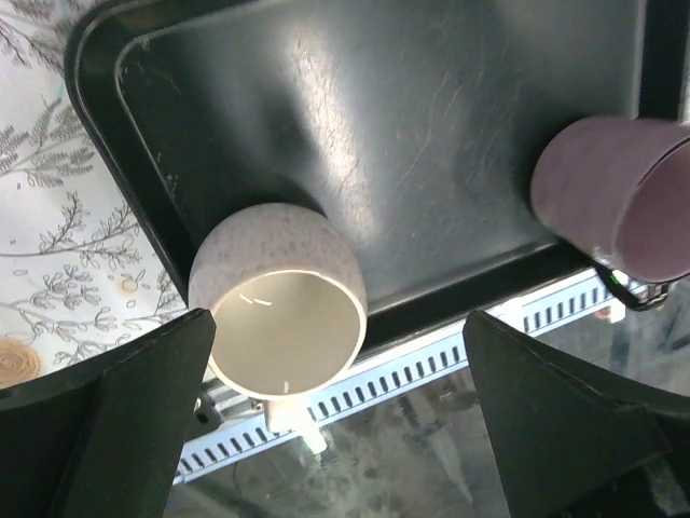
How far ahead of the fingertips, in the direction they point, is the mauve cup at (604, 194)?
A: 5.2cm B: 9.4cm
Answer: B
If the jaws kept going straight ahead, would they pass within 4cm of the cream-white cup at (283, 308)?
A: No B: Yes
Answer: A
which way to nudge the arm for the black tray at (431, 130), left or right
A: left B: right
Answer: B
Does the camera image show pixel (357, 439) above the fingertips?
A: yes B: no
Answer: B
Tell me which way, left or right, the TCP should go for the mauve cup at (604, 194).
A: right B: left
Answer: A
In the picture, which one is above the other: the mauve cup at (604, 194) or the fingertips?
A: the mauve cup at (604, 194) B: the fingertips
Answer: A
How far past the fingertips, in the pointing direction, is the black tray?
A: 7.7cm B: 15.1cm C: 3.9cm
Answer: B
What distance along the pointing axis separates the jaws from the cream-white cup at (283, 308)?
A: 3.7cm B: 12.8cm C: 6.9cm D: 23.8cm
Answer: C
